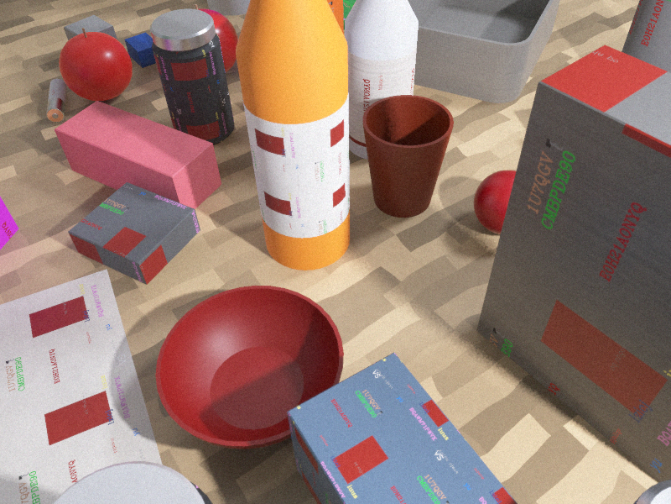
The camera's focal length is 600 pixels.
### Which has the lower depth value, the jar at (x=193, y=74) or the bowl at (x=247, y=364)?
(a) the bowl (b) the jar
a

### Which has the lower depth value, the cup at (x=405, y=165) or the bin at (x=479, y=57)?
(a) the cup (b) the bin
a

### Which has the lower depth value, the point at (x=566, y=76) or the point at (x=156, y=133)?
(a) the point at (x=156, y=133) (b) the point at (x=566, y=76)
b

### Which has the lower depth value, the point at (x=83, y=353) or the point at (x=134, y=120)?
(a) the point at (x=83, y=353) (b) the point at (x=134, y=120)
a

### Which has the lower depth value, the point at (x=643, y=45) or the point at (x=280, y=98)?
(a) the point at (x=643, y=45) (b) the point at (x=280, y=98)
b

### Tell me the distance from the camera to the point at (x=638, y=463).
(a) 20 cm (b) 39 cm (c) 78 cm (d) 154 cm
b

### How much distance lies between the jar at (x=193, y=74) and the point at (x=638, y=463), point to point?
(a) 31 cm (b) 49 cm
b

